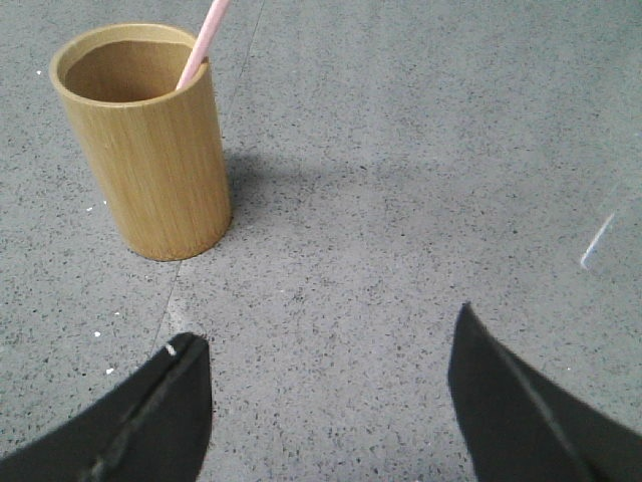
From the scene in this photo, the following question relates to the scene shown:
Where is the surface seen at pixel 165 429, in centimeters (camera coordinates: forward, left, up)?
(8.8, 2.7, -3.5)

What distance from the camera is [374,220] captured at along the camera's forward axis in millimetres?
372

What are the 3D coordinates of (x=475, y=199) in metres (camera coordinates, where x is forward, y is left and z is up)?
(0.389, -0.124, 0.023)

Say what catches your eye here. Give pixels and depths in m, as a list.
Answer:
- chopstick [203,41]: 0.260 m

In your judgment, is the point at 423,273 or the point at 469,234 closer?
the point at 423,273

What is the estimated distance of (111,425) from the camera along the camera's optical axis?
7.6 cm

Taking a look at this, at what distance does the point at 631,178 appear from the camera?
1.338 ft

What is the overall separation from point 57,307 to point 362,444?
208mm

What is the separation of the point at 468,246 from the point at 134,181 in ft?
0.756

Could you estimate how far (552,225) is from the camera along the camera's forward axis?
14.69 inches

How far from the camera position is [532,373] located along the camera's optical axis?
0.089 m

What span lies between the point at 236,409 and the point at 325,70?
34.2 cm

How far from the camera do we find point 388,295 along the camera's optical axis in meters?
0.331

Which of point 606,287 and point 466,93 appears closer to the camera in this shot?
point 606,287

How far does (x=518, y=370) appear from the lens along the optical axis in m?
0.090

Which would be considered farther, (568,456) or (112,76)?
(112,76)

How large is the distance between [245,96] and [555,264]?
302 mm

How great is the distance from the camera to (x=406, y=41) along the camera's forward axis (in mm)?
534
